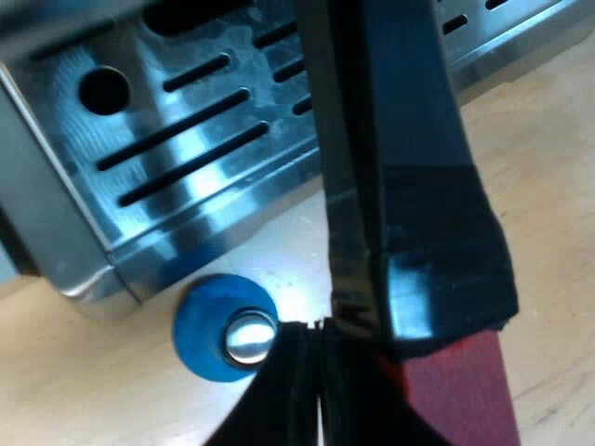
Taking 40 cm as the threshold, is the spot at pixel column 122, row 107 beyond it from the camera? nope
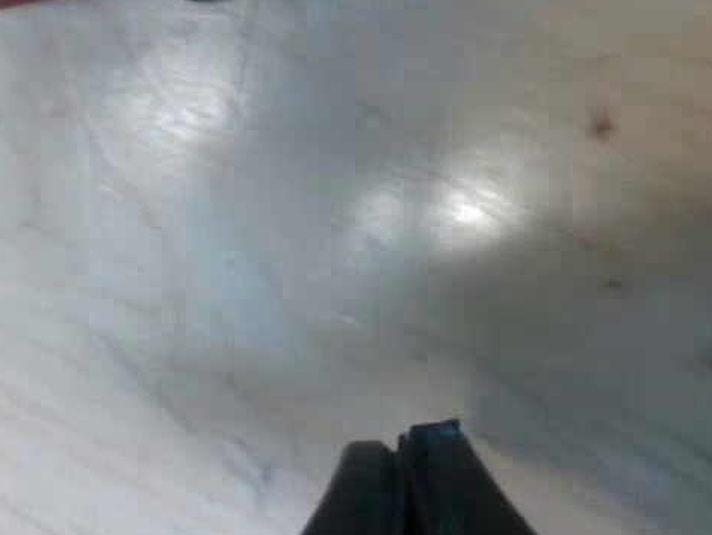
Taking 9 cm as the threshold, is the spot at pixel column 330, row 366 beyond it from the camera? yep
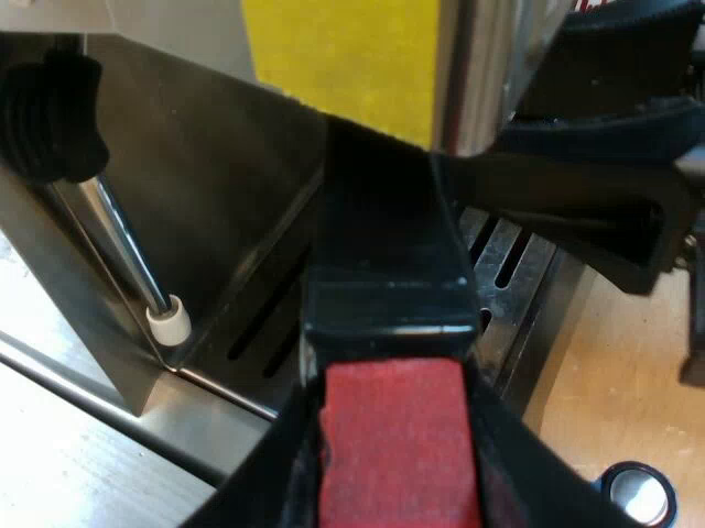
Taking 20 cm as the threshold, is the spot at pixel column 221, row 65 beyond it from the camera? nope
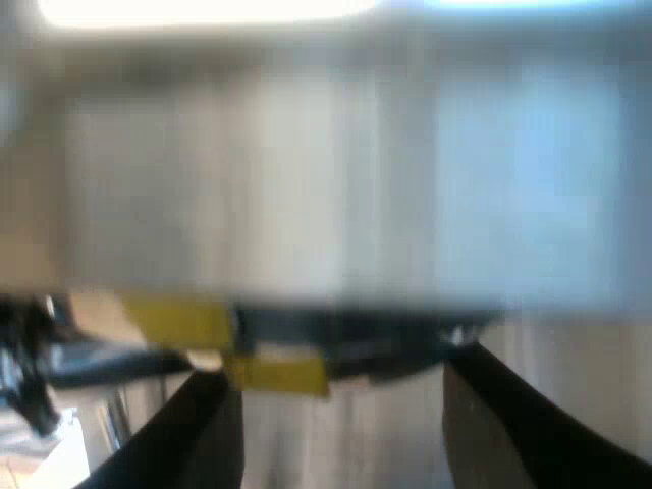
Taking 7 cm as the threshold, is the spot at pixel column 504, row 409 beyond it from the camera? yep
